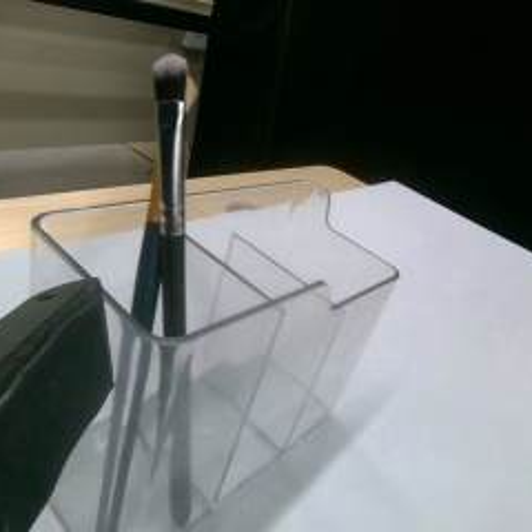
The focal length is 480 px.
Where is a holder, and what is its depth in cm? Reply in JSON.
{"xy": [227, 391], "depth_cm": 13.3}
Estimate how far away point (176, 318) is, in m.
0.143
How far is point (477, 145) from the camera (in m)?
1.148
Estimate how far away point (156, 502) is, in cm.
13.8
